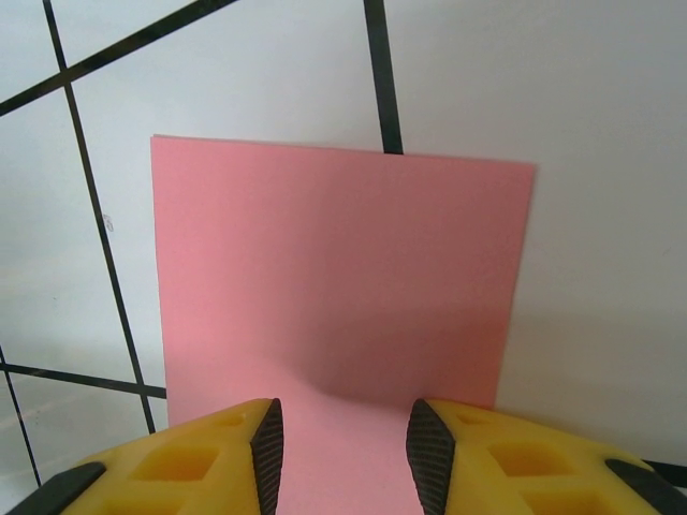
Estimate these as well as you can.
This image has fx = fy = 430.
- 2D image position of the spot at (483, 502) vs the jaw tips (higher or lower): lower
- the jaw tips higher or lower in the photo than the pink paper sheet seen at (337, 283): lower
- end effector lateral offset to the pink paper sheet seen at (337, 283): left by 0.3 cm
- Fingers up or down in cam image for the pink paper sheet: up
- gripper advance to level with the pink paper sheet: 1.4 cm
